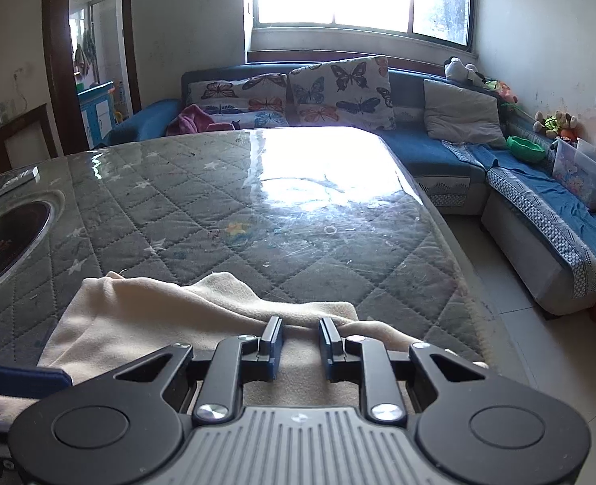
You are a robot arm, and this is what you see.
Which one is farther, camera-wise: pixel x=319, y=226 or pixel x=530, y=111?
[A] pixel x=319, y=226
[B] pixel x=530, y=111
-> [B]
How far into the scene is pixel x=98, y=109, counting from the camera?
[A] 200.7 inches
[B] 47.7 inches
[C] 23.2 inches
[D] 97.8 inches
-> [D]
Can you tell me which is farther away, pixel x=504, y=270 or pixel x=325, y=214?
[A] pixel x=504, y=270
[B] pixel x=325, y=214
-> [A]
